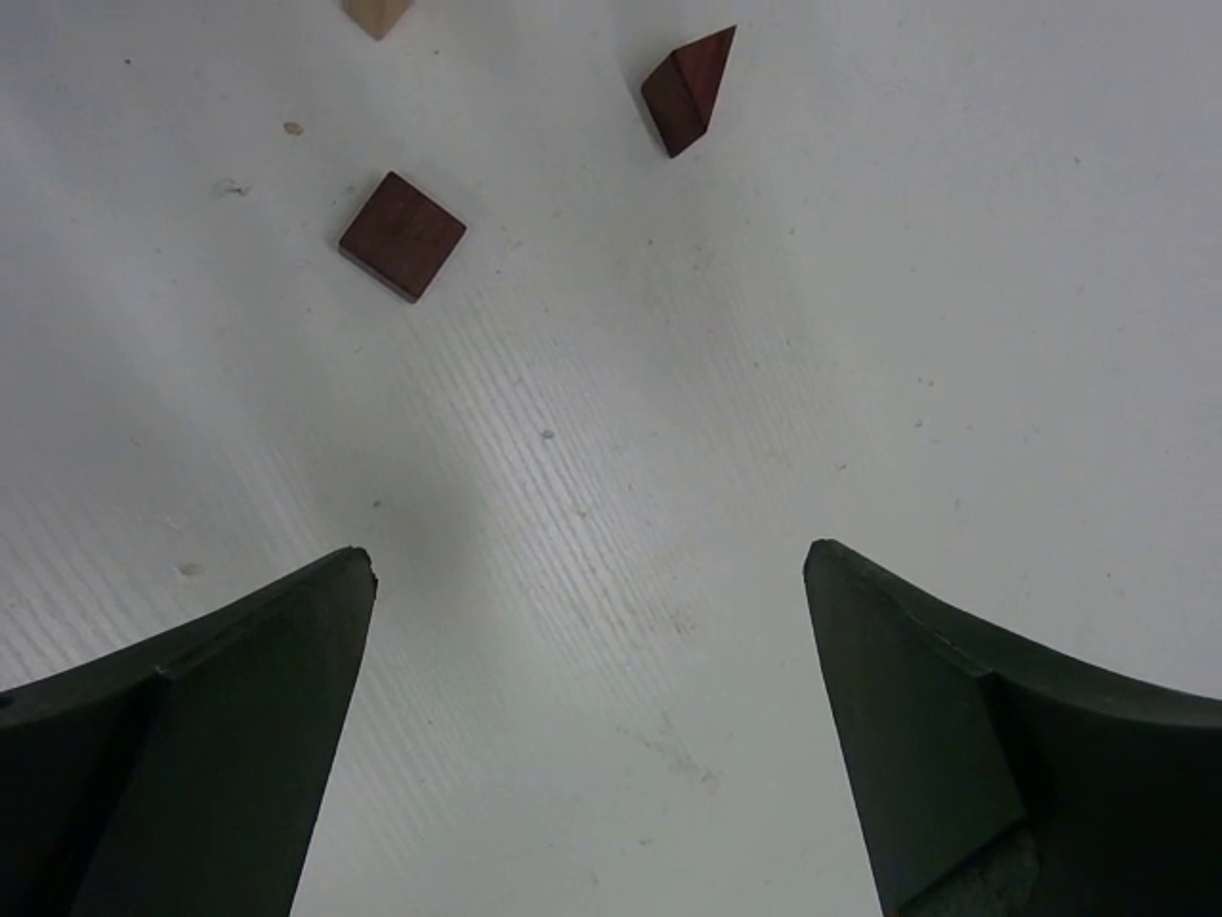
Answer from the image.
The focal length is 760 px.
(1) I'm curious how wide the small dark reddish-brown block near [401, 237] is. Reply in plain English.
Solution: To fit around the small dark reddish-brown block near [401, 237], the fingers should spread 2.9 centimetres.
